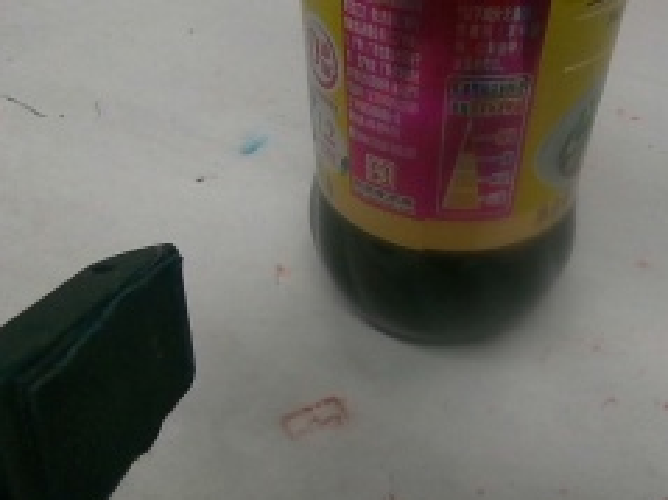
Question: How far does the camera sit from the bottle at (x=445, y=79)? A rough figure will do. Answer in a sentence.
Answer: The bottle at (x=445, y=79) has a depth from the camera of 10 centimetres.

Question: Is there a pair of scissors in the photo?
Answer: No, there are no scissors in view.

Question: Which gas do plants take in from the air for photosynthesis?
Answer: Carbon dioxide

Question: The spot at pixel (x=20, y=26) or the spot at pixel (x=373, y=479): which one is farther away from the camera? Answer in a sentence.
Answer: Between the spot at pixel (x=20, y=26) and the spot at pixel (x=373, y=479), the greater distance from the camera belongs to the spot at pixel (x=20, y=26).

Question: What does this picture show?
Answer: A container of dark liquid with a pink and yellow label stands on a pale, marked surface, with a dark gripper finger at the lower left.

